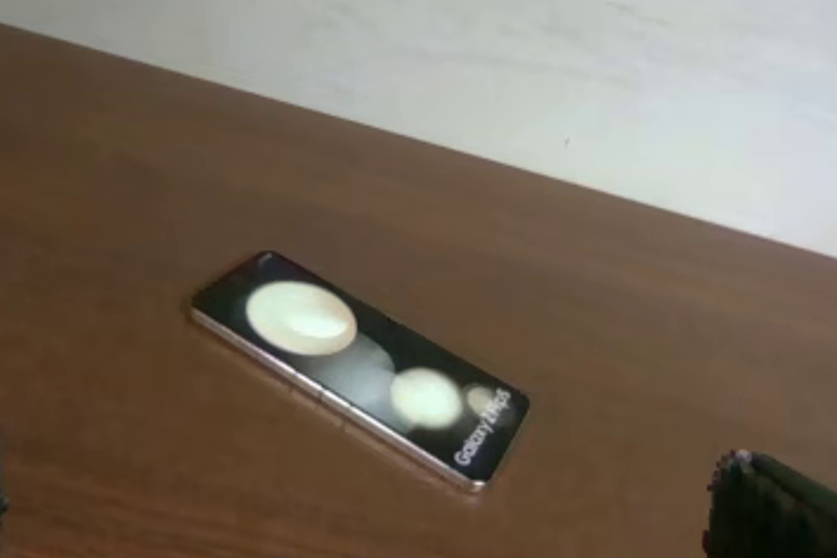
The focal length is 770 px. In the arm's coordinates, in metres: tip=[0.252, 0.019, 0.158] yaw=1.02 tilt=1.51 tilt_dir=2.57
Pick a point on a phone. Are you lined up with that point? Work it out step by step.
Phone: pixel (365, 367)
Where the gripper would land if lowered straight down: below the image
Gap right in the image ≈ 0.038 m
Gap up in the image ≈ 0.218 m
Image right, in the arm's axes = (cos(yaw), sin(yaw)) = (cos(1.02), sin(1.02)) = (0.523, 0.852)
Image up, in the arm's axes = (-sin(yaw), cos(yaw)) = (-0.852, 0.523)
Move = gap right · image right + gap up · image up = 0.038 · (0.523, 0.852) + 0.218 · (-0.852, 0.523) = (-0.166, 0.146) m
Goal = tip + move = (0.252, 0.019) + (-0.166, 0.146) = (0.086, 0.165) m
Distance to move = √((-0.166)² + 0.146²) = 0.221 m
Lined up (within 0.02 m)? 0.221 ≥ 0.02, so no
